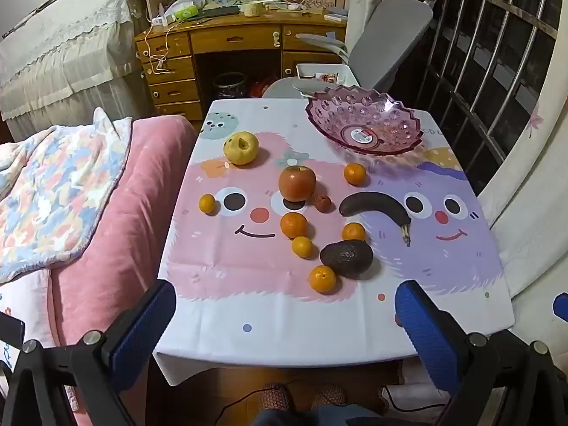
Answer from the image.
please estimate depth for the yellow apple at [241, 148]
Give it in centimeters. 51.2
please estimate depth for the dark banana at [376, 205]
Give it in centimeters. 46.4
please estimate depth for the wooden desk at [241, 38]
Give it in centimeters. 114.6
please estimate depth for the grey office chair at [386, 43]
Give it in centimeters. 73.8
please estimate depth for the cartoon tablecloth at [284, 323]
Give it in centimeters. 35.9
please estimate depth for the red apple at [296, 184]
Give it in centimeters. 45.1
